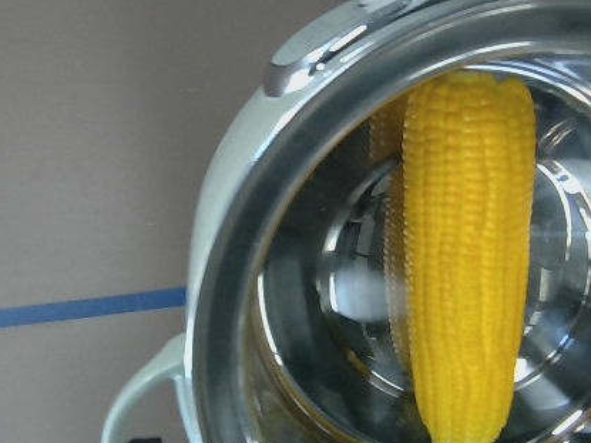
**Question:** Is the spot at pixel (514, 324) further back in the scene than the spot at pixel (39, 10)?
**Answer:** Nope

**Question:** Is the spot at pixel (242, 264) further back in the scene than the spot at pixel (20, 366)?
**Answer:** Nope

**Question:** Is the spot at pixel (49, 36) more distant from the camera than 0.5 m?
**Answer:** Nope

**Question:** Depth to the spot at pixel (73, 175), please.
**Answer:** 0.32 m

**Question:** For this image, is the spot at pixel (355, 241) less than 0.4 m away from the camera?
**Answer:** Yep

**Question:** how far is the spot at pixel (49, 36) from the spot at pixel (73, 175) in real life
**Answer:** 0.07 m

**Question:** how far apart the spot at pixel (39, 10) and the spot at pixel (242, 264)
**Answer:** 0.18 m

